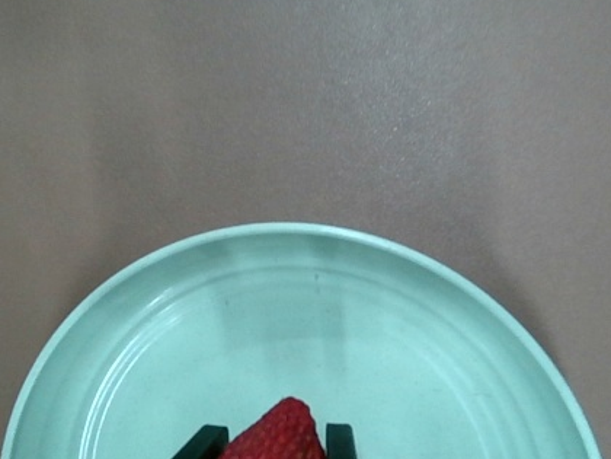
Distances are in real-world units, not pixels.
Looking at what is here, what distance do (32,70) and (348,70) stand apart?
0.394 feet

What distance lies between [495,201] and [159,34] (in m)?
0.14

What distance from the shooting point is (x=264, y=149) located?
20.4cm

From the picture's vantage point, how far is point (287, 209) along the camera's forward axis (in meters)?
0.20

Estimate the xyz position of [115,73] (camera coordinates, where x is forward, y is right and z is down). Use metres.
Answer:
(0.213, -0.070, -0.058)

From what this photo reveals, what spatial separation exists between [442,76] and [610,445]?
0.451 ft

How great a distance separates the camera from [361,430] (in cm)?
19.1

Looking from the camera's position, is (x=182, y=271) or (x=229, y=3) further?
(x=229, y=3)

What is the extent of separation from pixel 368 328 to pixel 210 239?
6.0 centimetres

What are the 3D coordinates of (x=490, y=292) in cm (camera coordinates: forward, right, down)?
(19.2, 6.4, 2.2)

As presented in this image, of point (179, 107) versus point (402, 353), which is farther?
point (179, 107)

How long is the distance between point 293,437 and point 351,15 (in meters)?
0.14

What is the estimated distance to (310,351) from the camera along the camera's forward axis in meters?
0.19

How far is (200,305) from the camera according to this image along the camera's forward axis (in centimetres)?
19.3

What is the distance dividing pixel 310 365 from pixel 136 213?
8.5cm

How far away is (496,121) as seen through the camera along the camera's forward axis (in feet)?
0.63

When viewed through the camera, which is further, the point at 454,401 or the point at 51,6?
the point at 51,6

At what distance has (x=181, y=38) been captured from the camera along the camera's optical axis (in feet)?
0.69

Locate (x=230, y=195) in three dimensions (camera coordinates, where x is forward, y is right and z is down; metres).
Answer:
(0.206, -0.027, -0.012)

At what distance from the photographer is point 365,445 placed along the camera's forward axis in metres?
0.19

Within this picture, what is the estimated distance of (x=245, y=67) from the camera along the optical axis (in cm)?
20.6
